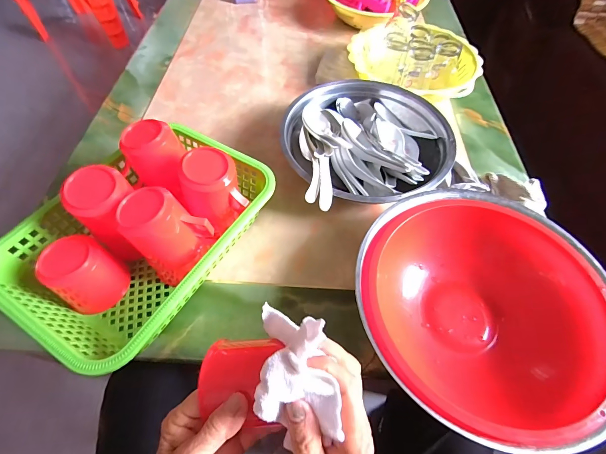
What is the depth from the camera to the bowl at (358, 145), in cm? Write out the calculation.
Edges: (281, 145), (456, 145)
Physical span across the view ≈ 28.4 cm
Apparent span = 456 - 281 = 175 px
Focal length ≈ 310 px
Depth = focal length * physical span / apparent span = 310 * 28.4 / 175 = 50.3 cm
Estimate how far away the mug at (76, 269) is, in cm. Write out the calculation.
Edges: (47, 245), (116, 304)
Physical span across the view ≈ 10.7 cm
Apparent span = sqrt((116 - 47)^2 + (304 - 245)^2) = 91 px
Depth = focal length * physical span / apparent span = 310 * 10.7 / 91 = 36.5 cm
